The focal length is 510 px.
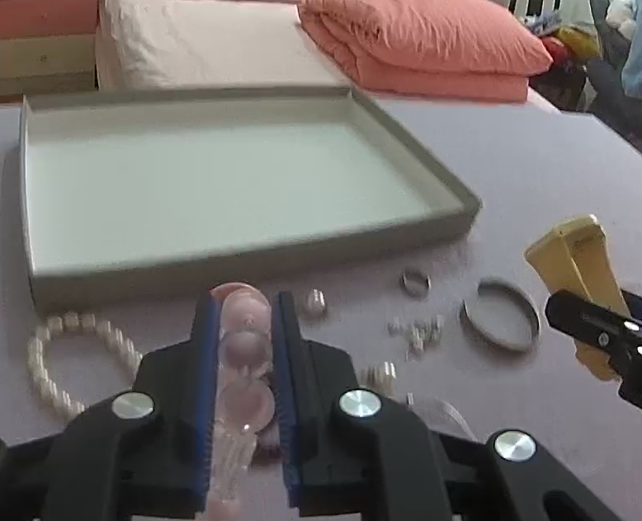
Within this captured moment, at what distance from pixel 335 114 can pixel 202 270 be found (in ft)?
0.923

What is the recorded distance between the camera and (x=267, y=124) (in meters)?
0.461

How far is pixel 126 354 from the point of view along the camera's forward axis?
253 mm

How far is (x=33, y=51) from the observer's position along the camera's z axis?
1583mm

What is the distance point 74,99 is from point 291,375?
1.234 ft

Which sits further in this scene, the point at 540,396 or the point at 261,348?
the point at 540,396

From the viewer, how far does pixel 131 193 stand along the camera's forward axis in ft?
1.133

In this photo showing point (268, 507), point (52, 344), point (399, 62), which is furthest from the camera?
point (399, 62)

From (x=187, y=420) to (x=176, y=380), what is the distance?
0.013 m

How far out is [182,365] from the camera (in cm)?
8.9

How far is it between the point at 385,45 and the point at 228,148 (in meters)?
0.967

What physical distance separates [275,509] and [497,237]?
0.298 meters

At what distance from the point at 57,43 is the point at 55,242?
1748 mm

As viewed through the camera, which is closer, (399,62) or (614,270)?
(614,270)

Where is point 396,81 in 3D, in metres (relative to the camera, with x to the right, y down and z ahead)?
(0.219, -0.489, 1.338)

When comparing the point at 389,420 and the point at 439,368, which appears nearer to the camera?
the point at 389,420

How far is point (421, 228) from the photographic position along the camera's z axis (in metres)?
0.359

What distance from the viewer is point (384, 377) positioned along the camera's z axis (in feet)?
0.925

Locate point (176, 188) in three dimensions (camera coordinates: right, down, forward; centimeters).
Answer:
(-10.7, -5.3, 36.2)

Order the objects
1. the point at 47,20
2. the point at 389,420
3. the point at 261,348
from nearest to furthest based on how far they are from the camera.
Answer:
the point at 389,420
the point at 261,348
the point at 47,20

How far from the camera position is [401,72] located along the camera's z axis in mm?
1323

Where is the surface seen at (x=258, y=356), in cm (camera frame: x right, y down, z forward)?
(-1.4, 2.3, 12.0)

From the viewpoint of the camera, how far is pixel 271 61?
1.337 m
